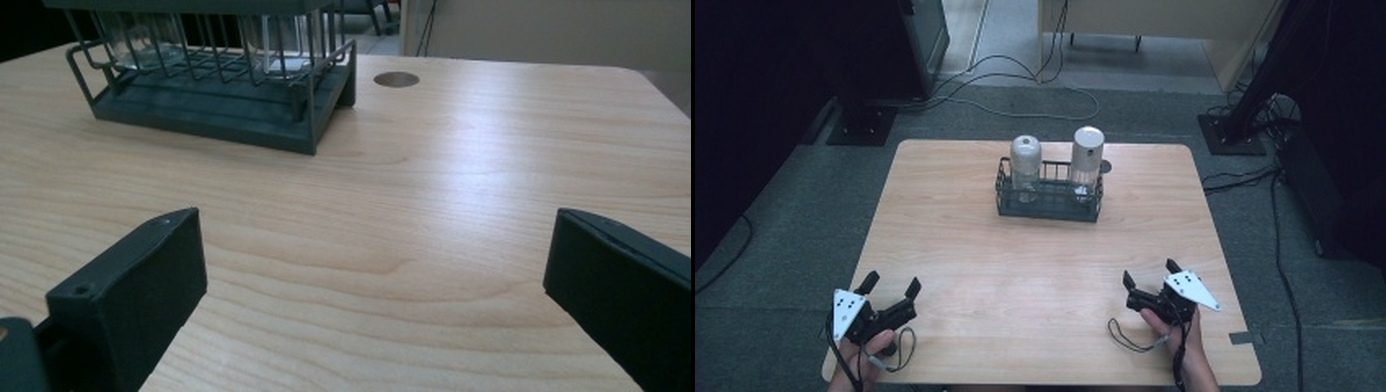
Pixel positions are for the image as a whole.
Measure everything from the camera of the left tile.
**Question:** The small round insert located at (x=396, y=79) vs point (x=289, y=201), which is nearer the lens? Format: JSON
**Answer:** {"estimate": "point (x=289, y=201)"}

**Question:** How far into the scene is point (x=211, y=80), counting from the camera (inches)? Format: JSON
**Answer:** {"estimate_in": 12}

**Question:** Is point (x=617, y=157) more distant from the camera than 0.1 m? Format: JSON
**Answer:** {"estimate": true}

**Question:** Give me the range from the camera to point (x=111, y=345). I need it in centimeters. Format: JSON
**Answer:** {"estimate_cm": 6}

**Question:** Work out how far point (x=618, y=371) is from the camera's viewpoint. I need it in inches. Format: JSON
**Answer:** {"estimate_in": 5}

